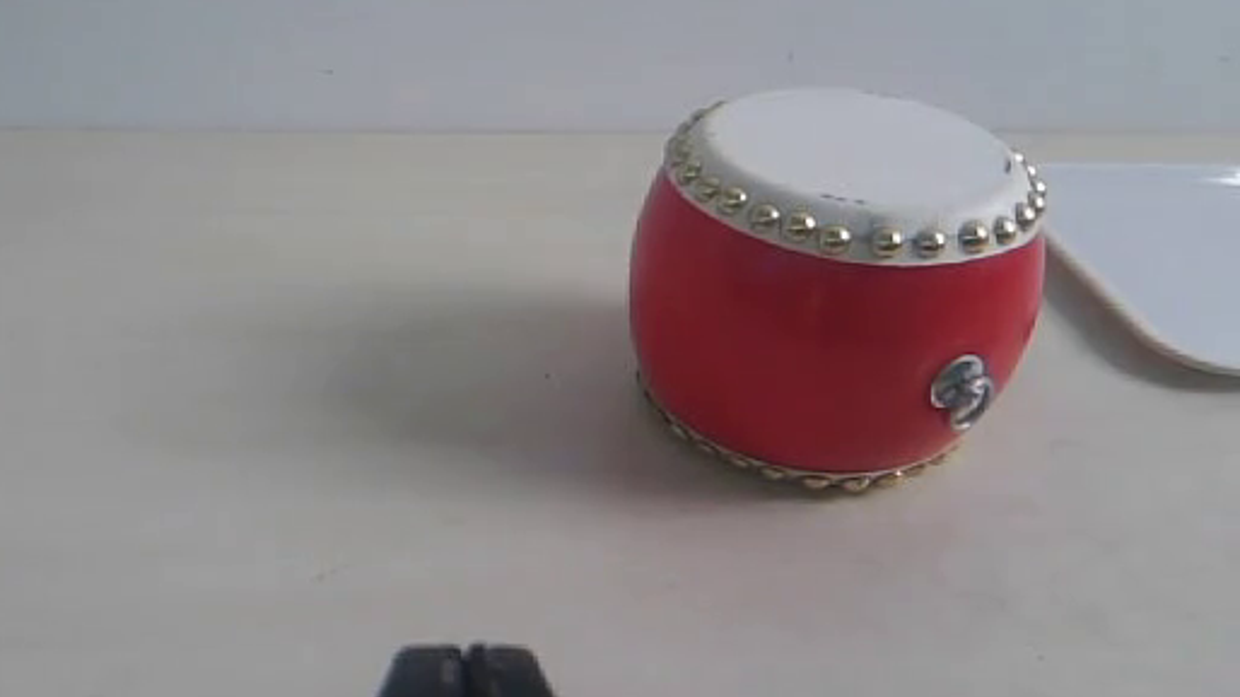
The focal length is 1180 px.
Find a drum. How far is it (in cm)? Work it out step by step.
Position in the image: (840, 247)
Edges: (640, 221), (1024, 349)
Span in the image = √((1024 − 640)² + (349 − 221)²) = 405 px
Actual span ≈ 13.1 cm
Distance from the camera = focal length × actual span ÷ span in the image = 1180 × 13.1 ÷ 405 = 38.2 cm
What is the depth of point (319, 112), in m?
0.647
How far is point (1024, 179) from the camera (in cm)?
37.0
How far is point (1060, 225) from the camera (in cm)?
56.3
